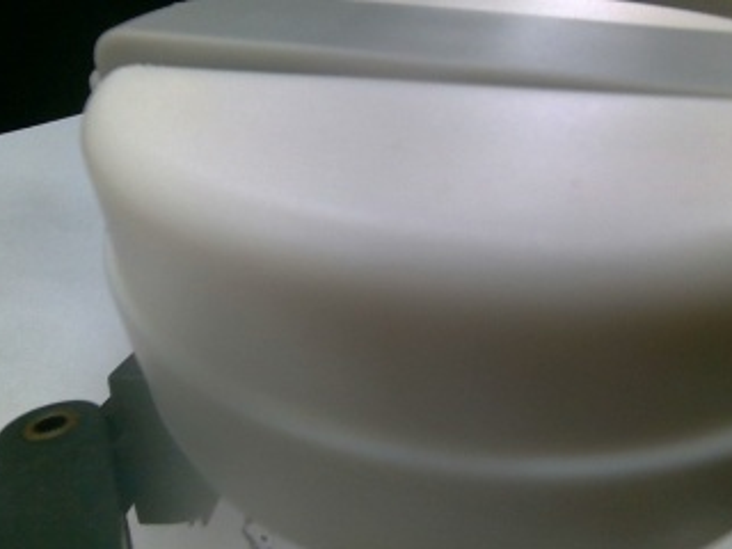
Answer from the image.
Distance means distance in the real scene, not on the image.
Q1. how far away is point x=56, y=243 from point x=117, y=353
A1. 3.8 inches

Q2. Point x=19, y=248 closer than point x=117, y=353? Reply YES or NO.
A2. NO

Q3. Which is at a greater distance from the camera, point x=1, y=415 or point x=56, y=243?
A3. point x=56, y=243

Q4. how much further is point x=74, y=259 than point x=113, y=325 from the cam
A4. 1.5 inches

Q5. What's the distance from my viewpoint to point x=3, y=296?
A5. 9.0 inches

